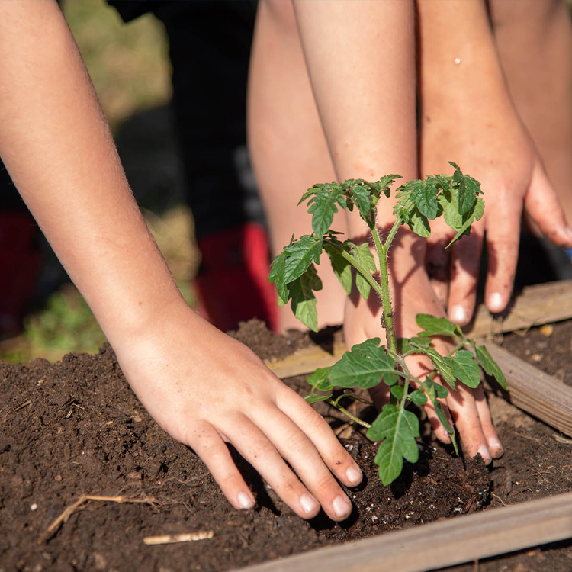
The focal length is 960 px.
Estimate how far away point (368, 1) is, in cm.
66.5
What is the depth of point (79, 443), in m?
0.565
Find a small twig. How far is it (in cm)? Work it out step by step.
Position in the image: (83, 500)
Endpoints: (40, 537), (153, 499)
Size in the image = √((153 - 40)² + (537 - 499)²) = 119 px
Physical size ≈ 6.5 cm
Depth = focal length × physical size / size in the image = 960 × 6.5 / 119 = 52.4 cm
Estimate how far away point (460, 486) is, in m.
0.578
